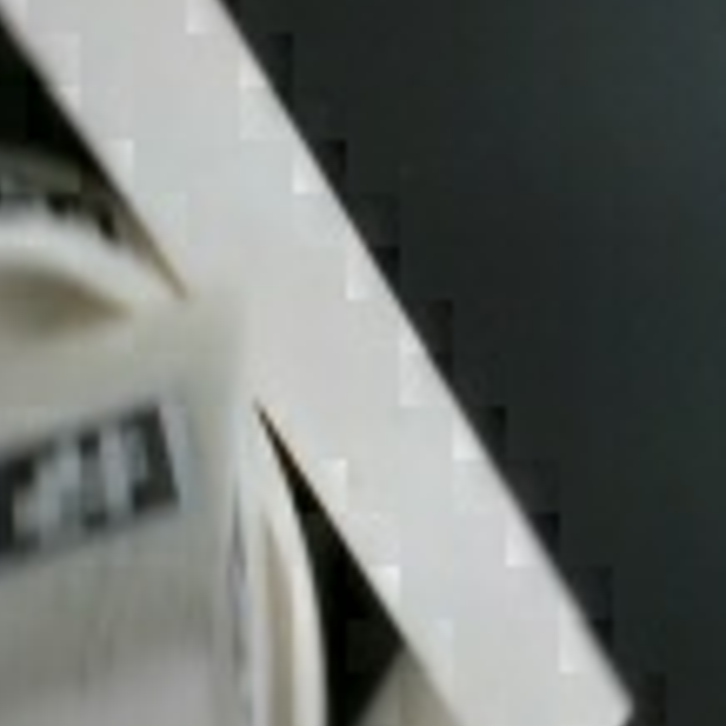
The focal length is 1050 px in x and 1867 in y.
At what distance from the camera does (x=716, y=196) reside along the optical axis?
0.21 m

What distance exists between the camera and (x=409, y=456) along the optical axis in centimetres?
16.4

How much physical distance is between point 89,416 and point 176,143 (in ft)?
0.10

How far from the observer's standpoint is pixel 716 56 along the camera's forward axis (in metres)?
0.21

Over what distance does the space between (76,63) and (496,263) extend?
0.286 feet

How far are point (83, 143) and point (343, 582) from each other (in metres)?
0.07

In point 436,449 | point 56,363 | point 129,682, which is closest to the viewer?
point 129,682

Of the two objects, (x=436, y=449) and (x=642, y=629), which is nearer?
(x=436, y=449)

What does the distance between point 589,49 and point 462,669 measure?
0.227ft

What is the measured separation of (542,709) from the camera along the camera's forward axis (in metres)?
0.18

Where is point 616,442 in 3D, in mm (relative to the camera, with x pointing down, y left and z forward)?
(9, -49, 212)

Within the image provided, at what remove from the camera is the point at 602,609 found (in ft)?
0.71

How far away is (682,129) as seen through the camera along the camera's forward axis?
0.675ft

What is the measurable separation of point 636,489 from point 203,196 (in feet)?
0.35

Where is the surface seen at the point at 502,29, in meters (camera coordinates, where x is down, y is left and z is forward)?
(-0.033, -0.025, 0.192)

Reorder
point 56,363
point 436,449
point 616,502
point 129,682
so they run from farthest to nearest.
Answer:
1. point 616,502
2. point 436,449
3. point 56,363
4. point 129,682

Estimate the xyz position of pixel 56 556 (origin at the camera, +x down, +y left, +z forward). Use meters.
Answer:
(0.011, 0.031, 0.104)

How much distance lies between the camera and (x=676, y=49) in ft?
0.67

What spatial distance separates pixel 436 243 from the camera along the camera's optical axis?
194 mm

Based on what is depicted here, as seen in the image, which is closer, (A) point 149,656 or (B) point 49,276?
(A) point 149,656

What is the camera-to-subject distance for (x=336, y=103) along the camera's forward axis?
0.18 meters
